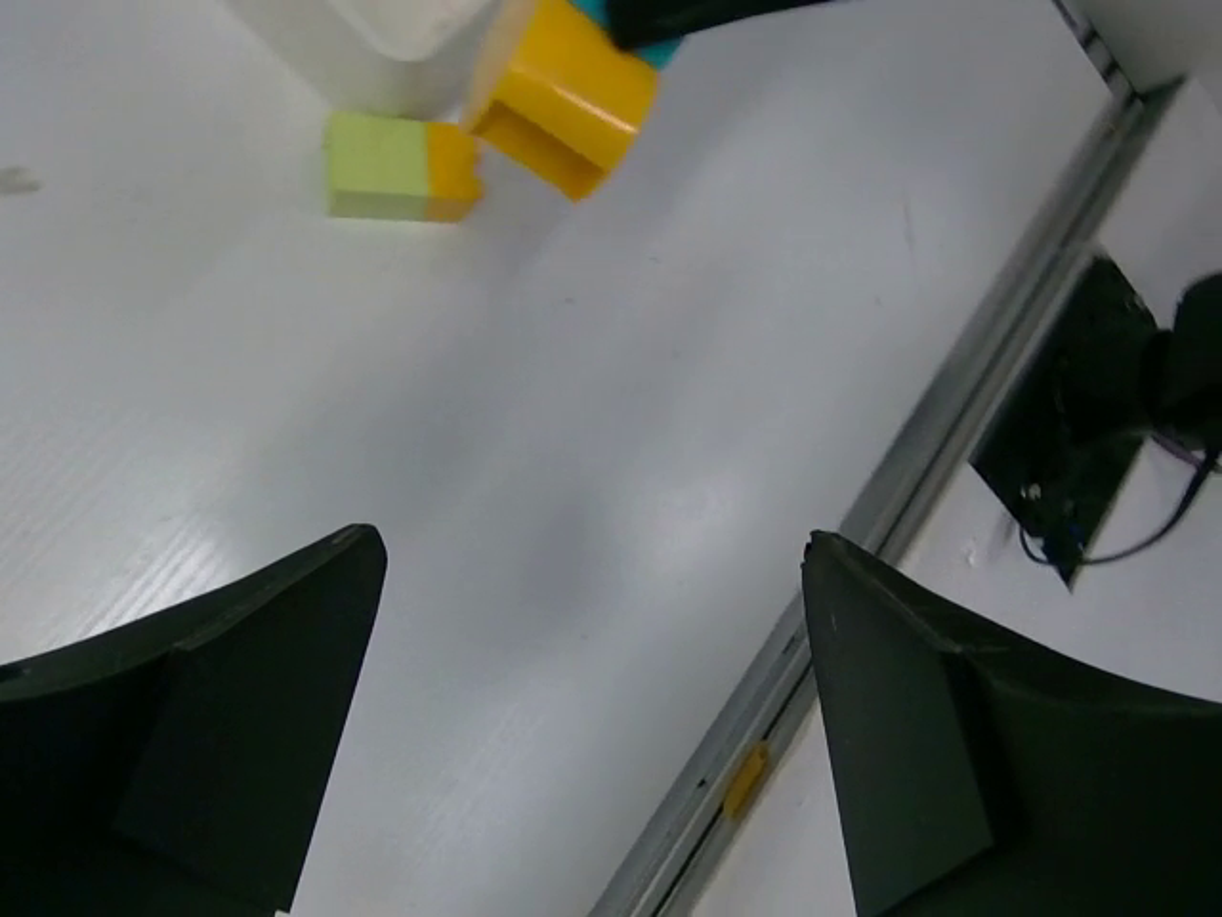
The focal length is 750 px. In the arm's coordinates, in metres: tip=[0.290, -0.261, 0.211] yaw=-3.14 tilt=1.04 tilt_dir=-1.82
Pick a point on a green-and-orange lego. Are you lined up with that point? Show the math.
Green-and-orange lego: at (398, 163)
Spot straight below the gripper: (424, 547)
Offset right in the image ≈ -0.022 m
Offset up in the image ≈ 0.155 m
Image right, in the arm's axes = (cos(yaw), sin(yaw)) = (cos(-3.14), sin(-3.14)) = (-1.000, -0.002)
Image up, in the arm's axes = (-sin(yaw), cos(yaw)) = (0.002, -1.000)
Move = offset right · image right + offset up · image up = -0.022 · (-1.000, -0.002) + 0.155 · (0.002, -1.000) = (0.022, -0.155) m
Goal = tip + move = (0.290, -0.261) + (0.022, -0.155) = (0.312, -0.416) m
Length of the move = √(0.022² + (-0.155)²) = 0.157 m
Lined up (within 0.02 m)? 0.157 ≥ 0.02, so no
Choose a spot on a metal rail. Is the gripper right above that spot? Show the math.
Metal rail: at (953, 440)
Spot straight below the gripper: (424, 547)
Offset right in the image ≈ 0.318 m
Offset up in the image ≈ 0.067 m
Image right, in the arm's axes = (cos(yaw), sin(yaw)) = (cos(-3.14), sin(-3.14)) = (-1.000, -0.002)
Image up, in the arm's axes = (-sin(yaw), cos(yaw)) = (0.002, -1.000)
Move = offset right · image right + offset up · image up = 0.318 · (-1.000, -0.002) + 0.067 · (0.002, -1.000) = (-0.318, -0.068) m
Goal = tip + move = (0.290, -0.261) + (-0.318, -0.068) = (-0.028, -0.329) m
Length of the move = √((-0.318)² + (-0.068)²) = 0.325 m
Lined up (within 0.02 m)? 0.325 ≥ 0.02, so no
